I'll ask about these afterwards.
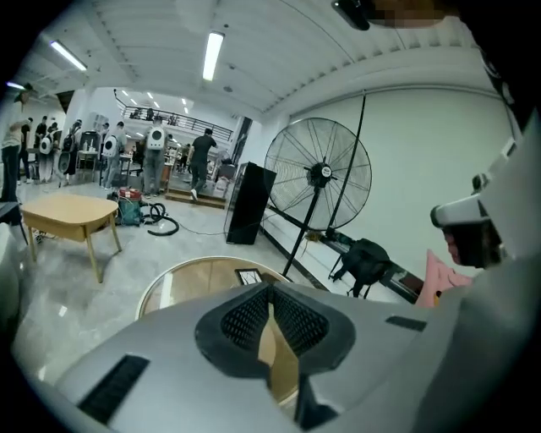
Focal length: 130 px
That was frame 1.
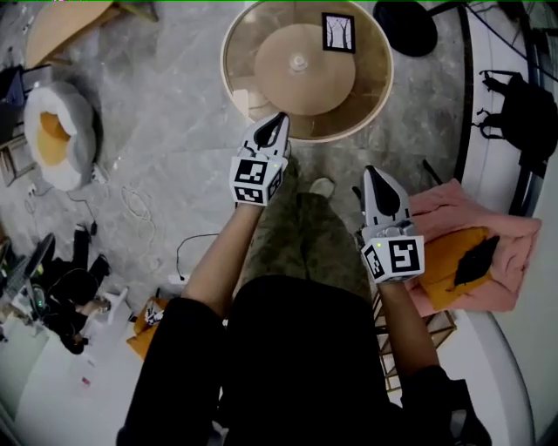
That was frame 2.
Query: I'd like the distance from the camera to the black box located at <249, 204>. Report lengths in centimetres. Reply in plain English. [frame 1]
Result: I'd estimate 174 centimetres.
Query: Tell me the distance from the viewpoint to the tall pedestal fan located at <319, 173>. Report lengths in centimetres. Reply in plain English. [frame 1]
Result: Close to 87 centimetres.
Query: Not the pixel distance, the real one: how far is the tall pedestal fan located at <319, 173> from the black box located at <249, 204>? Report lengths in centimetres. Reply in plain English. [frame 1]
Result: Roughly 109 centimetres.
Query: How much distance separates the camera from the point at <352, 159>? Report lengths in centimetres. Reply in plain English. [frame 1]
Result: Depth: 81 centimetres.
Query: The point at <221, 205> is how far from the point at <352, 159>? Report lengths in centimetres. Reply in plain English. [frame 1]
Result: ~351 centimetres
